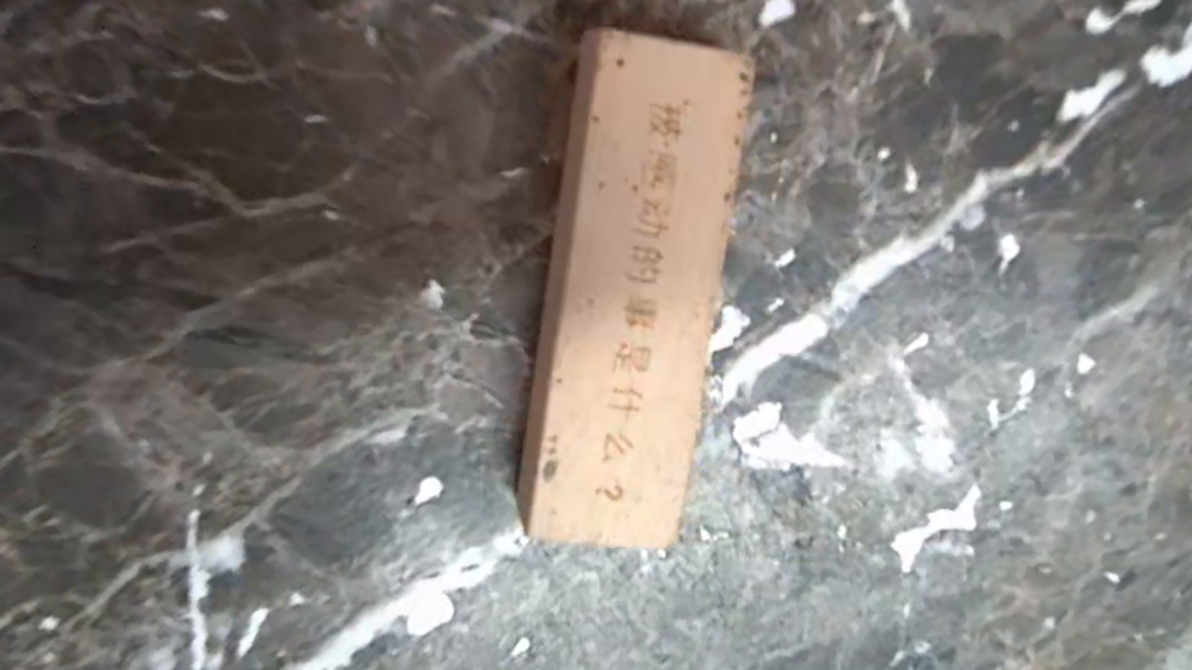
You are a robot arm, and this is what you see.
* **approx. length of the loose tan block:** 7.6 centimeters
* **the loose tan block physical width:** 2.8 centimeters
